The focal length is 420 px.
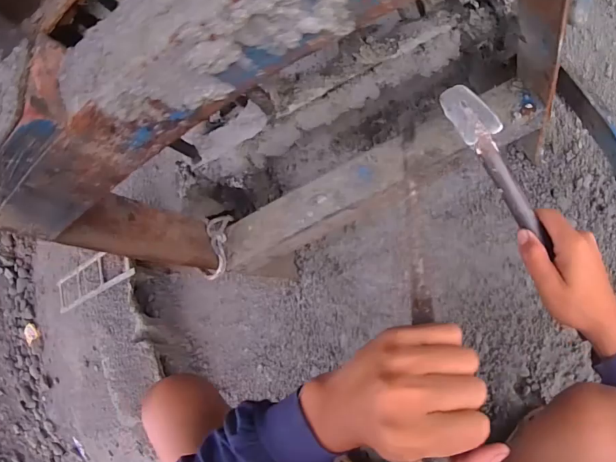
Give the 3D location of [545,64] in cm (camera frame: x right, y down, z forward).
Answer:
(20.8, -14.9, 30.6)

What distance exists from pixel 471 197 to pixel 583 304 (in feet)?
1.116

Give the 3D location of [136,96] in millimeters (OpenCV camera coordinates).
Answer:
(-91, -63, 192)

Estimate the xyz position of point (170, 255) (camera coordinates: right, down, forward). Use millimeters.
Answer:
(-148, 29, 426)

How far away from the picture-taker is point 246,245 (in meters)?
0.503

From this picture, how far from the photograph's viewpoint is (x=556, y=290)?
29.8cm

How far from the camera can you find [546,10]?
243mm

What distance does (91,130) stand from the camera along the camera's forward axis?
0.203 meters

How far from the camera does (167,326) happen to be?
33.27 inches

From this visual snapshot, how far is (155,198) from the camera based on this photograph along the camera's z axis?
3.176 ft

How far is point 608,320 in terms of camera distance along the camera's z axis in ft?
0.917

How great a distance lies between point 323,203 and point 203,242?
0.498 ft

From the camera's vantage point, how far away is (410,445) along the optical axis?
0.622 feet

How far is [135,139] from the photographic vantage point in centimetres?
22.4

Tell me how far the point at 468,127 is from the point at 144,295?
77.2 cm
